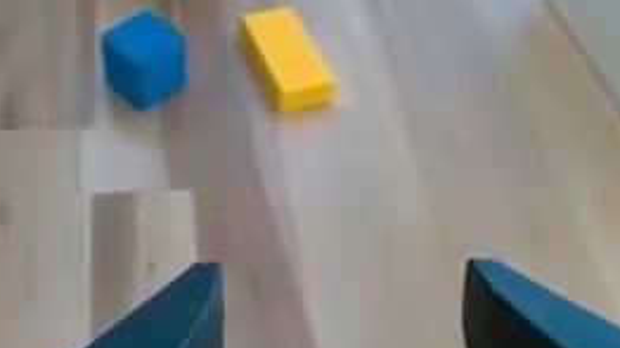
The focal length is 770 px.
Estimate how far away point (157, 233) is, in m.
0.331
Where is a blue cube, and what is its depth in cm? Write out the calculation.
Pixel: (140, 41)
Edge pixels: (139, 13), (148, 107)
Size in pixels = √((148 − 139)² + (107 − 13)²) = 94 px
Physical size ≈ 4.7 cm
Depth = focal length × physical size / size in pixels = 770 × 4.7 / 94 = 38.5 cm
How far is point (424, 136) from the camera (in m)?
0.386
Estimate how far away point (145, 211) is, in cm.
33.8
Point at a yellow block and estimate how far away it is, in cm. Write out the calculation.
Pixel: (294, 74)
Edge pixels: (258, 75), (314, 43)
Size in pixels = √((314 − 258)² + (75 − 43)²) = 64 px
Physical size ≈ 3.5 cm
Depth = focal length × physical size / size in pixels = 770 × 3.5 / 64 = 42.1 cm
